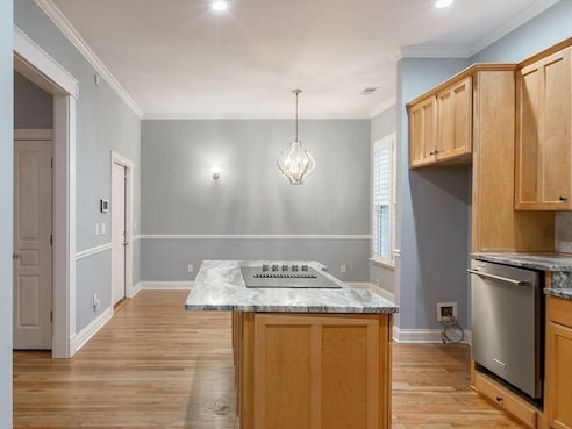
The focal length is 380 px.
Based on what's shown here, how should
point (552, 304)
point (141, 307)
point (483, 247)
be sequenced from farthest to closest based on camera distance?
point (141, 307), point (483, 247), point (552, 304)

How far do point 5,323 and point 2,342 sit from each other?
0.19ft

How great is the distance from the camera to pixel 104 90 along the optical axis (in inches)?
168

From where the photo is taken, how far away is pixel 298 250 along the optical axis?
6.42 m

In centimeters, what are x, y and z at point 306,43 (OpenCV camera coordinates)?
(18, -163, 367)

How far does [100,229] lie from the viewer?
13.7 feet

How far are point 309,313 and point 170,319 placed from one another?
10.9ft

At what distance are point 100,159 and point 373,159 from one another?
4.10m

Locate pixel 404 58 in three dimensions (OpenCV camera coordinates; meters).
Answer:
(1.18, -1.57, 3.96)

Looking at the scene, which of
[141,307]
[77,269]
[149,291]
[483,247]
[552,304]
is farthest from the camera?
[149,291]

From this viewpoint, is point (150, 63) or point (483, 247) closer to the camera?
point (483, 247)

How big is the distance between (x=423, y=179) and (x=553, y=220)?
1.20 metres

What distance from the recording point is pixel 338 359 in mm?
1831

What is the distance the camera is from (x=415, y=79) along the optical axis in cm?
397

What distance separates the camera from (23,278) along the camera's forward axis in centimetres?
342

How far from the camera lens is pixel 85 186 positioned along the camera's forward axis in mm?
3701

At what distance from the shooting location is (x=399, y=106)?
13.2 feet

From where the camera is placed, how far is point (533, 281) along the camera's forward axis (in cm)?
239

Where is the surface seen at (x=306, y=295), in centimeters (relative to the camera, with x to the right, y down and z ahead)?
(10, 42, 199)

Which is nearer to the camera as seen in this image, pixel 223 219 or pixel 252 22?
pixel 252 22

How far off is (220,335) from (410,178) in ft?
8.46

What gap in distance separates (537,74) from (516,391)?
211 cm

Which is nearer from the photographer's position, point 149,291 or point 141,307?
point 141,307
